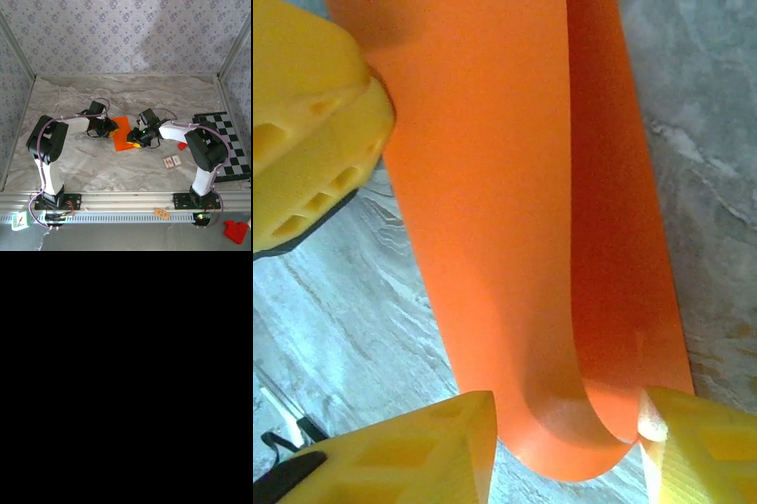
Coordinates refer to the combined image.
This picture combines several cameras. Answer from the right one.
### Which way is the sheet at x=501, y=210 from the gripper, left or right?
left

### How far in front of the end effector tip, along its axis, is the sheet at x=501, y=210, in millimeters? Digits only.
32

